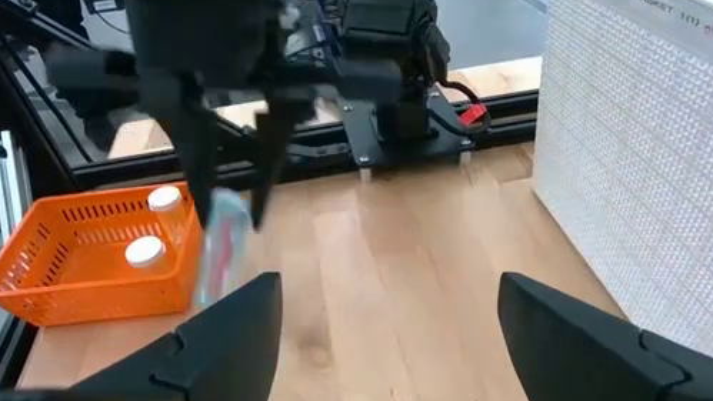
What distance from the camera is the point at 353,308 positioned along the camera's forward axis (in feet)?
1.18

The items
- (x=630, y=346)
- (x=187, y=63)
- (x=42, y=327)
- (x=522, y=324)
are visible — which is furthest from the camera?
(x=42, y=327)

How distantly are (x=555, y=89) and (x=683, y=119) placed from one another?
133 mm

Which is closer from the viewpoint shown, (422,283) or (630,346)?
(630,346)

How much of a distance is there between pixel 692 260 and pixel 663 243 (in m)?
0.02

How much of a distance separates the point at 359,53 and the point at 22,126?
0.30m

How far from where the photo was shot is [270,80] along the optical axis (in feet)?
0.78

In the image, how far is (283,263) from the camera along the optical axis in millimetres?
401

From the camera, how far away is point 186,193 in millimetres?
390

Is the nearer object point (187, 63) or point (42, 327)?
point (187, 63)

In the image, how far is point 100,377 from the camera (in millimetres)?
59

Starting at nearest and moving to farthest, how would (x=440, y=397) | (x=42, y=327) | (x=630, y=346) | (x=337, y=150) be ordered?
(x=630, y=346)
(x=440, y=397)
(x=42, y=327)
(x=337, y=150)

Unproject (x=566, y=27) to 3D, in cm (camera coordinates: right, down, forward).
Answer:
(14.9, -12.2, 33.2)

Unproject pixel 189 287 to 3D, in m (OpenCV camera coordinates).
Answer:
(-0.131, 0.068, 0.360)

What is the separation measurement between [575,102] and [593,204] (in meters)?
0.08

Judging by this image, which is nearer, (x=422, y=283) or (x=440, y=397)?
(x=440, y=397)

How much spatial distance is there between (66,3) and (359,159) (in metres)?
1.61

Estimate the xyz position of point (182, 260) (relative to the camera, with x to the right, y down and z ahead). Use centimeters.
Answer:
(-12.7, 4.4, 33.6)

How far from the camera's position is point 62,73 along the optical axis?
0.23 m

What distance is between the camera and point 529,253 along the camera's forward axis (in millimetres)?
389

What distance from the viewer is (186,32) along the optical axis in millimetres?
201

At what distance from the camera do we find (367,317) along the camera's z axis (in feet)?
1.15

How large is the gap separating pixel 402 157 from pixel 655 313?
25.4cm
